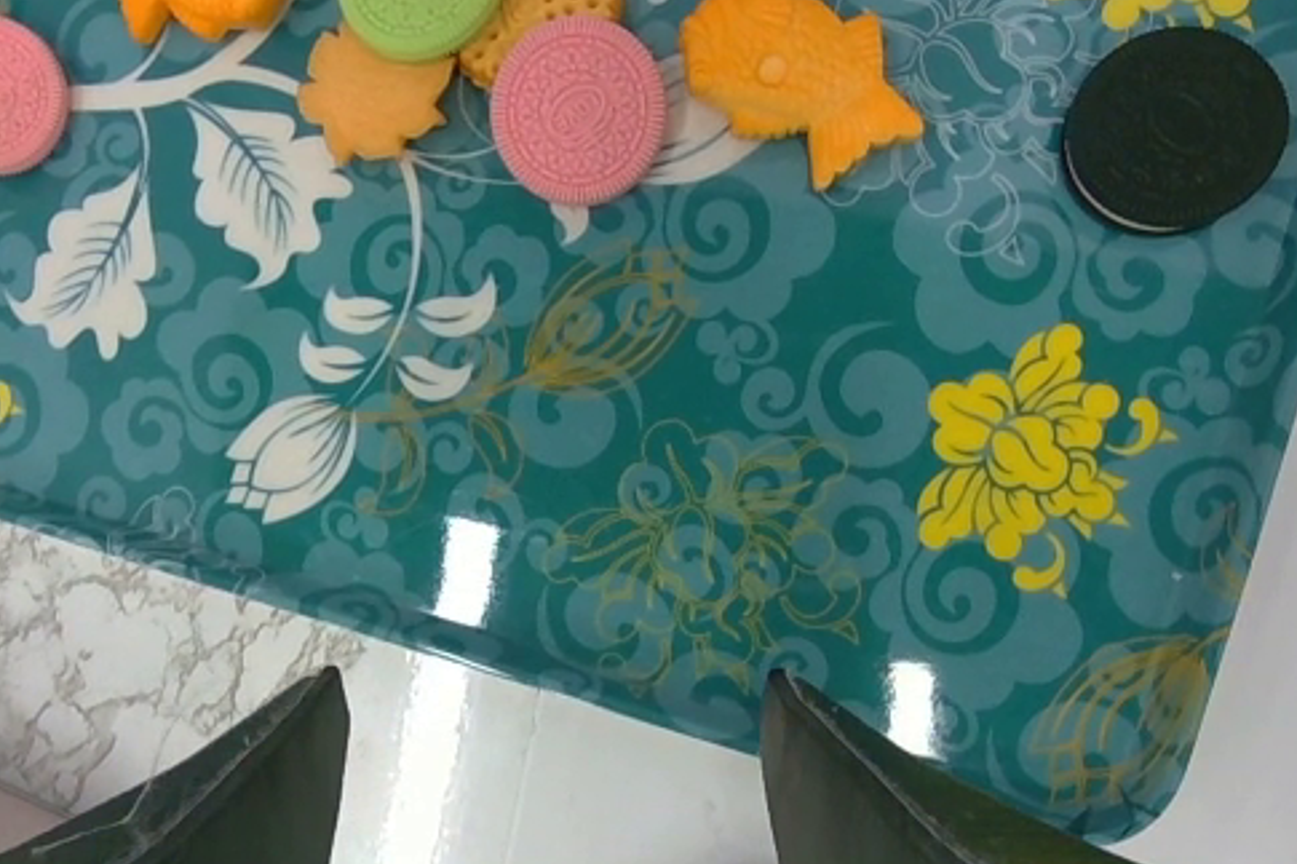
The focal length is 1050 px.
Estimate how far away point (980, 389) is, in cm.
25.5
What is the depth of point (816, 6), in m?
0.248
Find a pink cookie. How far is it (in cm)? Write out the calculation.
Pixel: (576, 100)
Opposite edges: (578, 17), (578, 204)
Size in pixels = 204 - 17 = 187 px
Actual size ~ 4.4 cm
Distance = focal length * actual size / size in pixels = 1050 * 4.4 / 187 = 24.7 cm
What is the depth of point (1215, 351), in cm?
24.5
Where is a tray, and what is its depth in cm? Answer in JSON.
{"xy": [648, 450], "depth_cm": 27.2}
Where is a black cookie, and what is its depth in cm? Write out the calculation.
Pixel: (1175, 135)
Opposite edges: (1104, 62), (1244, 202)
Size in pixels = sqrt((1244 - 1104)**2 + (202 - 62)**2) = 198 px
Actual size ~ 4.5 cm
Distance = focal length * actual size / size in pixels = 1050 * 4.5 / 198 = 23.9 cm
